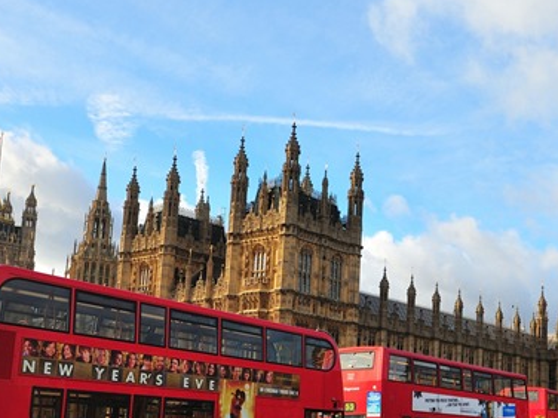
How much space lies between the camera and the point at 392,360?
27.4 meters

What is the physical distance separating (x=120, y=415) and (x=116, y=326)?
73.8 inches

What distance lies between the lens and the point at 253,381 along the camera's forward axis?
21323 millimetres

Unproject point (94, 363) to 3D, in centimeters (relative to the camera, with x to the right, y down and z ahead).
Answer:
(-377, 319, 1774)

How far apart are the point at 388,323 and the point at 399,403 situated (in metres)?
38.7

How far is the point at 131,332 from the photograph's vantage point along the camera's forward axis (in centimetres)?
1860

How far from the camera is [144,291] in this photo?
2769 inches

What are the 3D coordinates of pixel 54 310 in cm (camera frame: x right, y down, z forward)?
(-444, 203, 1730)

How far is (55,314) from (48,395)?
1.57m

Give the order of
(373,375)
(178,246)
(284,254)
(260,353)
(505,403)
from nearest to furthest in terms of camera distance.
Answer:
(260,353), (373,375), (505,403), (284,254), (178,246)

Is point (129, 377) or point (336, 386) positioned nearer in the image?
point (129, 377)

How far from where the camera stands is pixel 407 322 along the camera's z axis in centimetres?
6854

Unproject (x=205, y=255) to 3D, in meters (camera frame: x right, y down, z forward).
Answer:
(-6.16, 3.99, 72.71)

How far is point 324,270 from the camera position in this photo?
198 ft

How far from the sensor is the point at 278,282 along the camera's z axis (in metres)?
58.1

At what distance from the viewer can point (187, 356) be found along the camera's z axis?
1971cm

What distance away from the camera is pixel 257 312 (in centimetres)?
5913

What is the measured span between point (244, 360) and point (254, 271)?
39694mm

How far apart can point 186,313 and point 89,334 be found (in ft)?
9.29

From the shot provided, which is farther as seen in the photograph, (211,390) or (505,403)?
(505,403)

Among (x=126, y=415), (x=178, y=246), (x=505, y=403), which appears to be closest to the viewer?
(x=126, y=415)

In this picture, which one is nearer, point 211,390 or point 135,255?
point 211,390

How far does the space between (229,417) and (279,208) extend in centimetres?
3999
